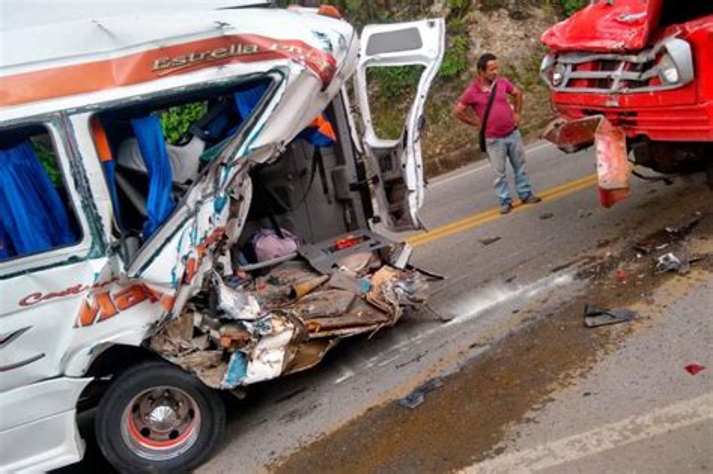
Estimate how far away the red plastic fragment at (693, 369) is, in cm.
409.8
